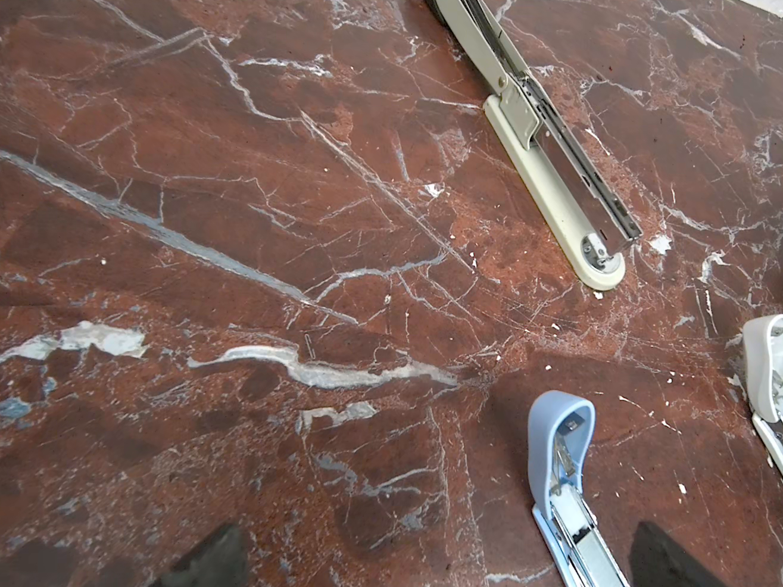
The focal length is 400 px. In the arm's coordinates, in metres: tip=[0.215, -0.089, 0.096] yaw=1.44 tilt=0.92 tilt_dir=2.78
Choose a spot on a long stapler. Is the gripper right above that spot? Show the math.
Long stapler: pixel (777, 418)
Where the gripper would land: (373, 532)
Gap right in the picture ~ 0.239 m
Gap up in the picture ~ 0.053 m
Picture right, in the arm's axes = (cos(yaw), sin(yaw)) = (cos(1.44), sin(1.44)) = (0.130, 0.991)
Picture up, in the arm's axes = (-sin(yaw), cos(yaw)) = (-0.991, 0.130)
Move = gap right * picture right + gap up * picture up = 0.239 * (0.130, 0.991) + 0.053 * (-0.991, 0.130) = (-0.021, 0.244) m
Goal = tip + move = (0.215, -0.089) + (-0.021, 0.244) = (0.194, 0.155) m
Distance to move = sqrt((-0.021)**2 + 0.244**2) = 0.245 m
Lined up (within 0.02 m)? 0.245 >= 0.02, so no
